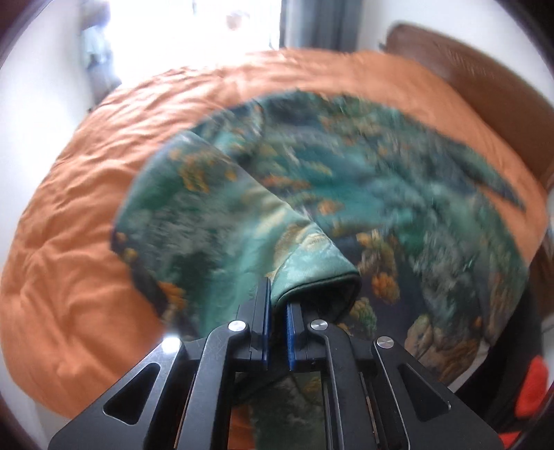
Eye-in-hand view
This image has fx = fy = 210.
Q1. The spot at pixel (150, 255) is how far from the camera? Use a full sentence.
A1. Measured from the camera, the spot at pixel (150, 255) is 16.2 cm away.

Q2. I'd like to know which is nearer the camera: the spot at pixel (159, 294) or the spot at pixel (116, 170). Use a full sentence.
A2. Measured from the camera, the closer of the spot at pixel (159, 294) and the spot at pixel (116, 170) is the spot at pixel (159, 294).

Q3. What's the front-to-back distance from the spot at pixel (446, 191) to the spot at pixel (329, 111), relative to the camera? Use a full sentence.
A3. With the spot at pixel (446, 191) set to zero depth, the spot at pixel (329, 111) sits at 12.8 cm.

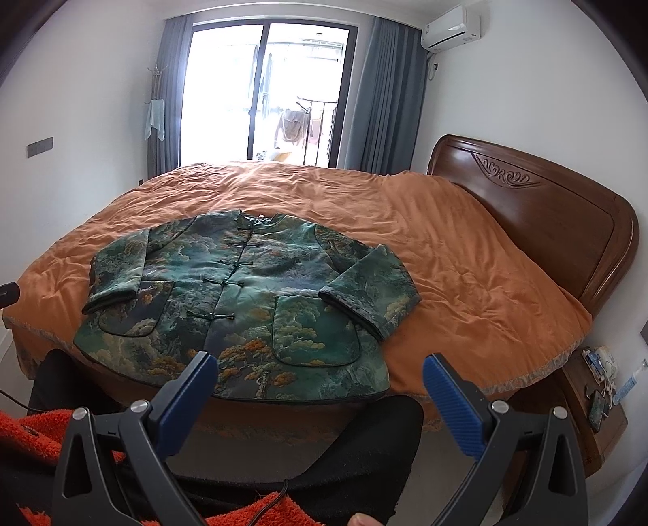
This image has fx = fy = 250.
Q4. The spot at pixel (222, 272) is how far from the camera? Use a full sentence.
A4. Measured from the camera, the spot at pixel (222, 272) is 48.8 cm away.

Q5. I'd like to know which is nearer the camera: the spot at pixel (209, 316) or the spot at pixel (223, 397). Use a full sentence.
A5. Measured from the camera, the closer of the spot at pixel (209, 316) and the spot at pixel (223, 397) is the spot at pixel (223, 397).

Q6. What's the front-to-back distance from the spot at pixel (229, 291) to the spot at pixel (190, 252), relative to the camera? Use a full sentence.
A6. With the spot at pixel (229, 291) set to zero depth, the spot at pixel (190, 252) sits at 12.5 cm.

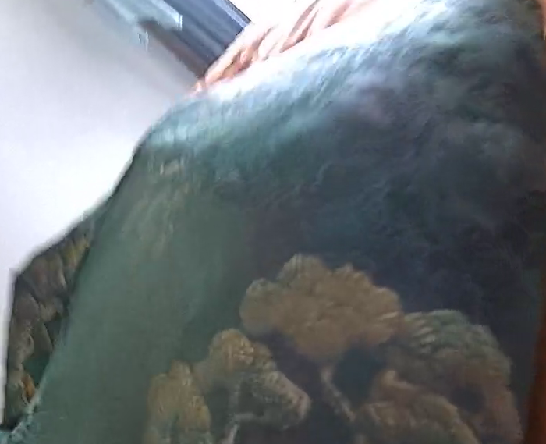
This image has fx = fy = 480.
Q7. The spot at pixel (320, 3) is how far from the camera? Use a full sentence.
A7. Measured from the camera, the spot at pixel (320, 3) is 76.3 cm away.

Q8. I'd like to know which is nearer the camera: the spot at pixel (19, 179) or the spot at pixel (460, 293). Use a full sentence.
A8. Measured from the camera, the closer of the spot at pixel (19, 179) and the spot at pixel (460, 293) is the spot at pixel (460, 293).

Q9. What's the front-to-back distance from the spot at pixel (480, 158) to the spot at pixel (363, 52), relative to the camera? Use a full sentence.
A9. With the spot at pixel (480, 158) set to zero depth, the spot at pixel (363, 52) sits at 5.2 cm.

